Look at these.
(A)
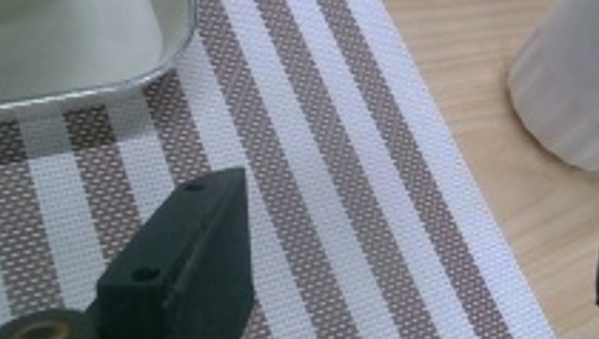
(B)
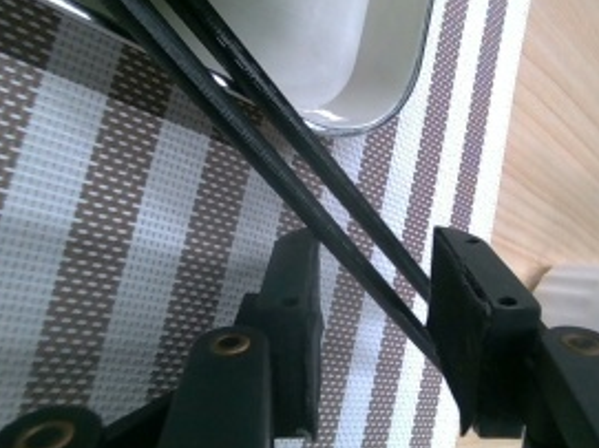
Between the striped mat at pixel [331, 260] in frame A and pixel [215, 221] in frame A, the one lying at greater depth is the striped mat at pixel [331, 260] in frame A.
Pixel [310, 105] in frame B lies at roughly 12 centimeters from the camera.
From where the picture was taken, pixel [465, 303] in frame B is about 8 centimeters away.
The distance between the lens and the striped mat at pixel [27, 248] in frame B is 9 centimeters.
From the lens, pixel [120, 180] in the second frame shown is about 10 centimeters away.
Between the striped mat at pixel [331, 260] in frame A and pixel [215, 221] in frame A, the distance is 10 centimeters.
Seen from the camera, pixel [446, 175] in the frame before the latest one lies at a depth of 20 centimeters.
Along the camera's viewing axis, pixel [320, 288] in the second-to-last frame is 17 centimeters out.
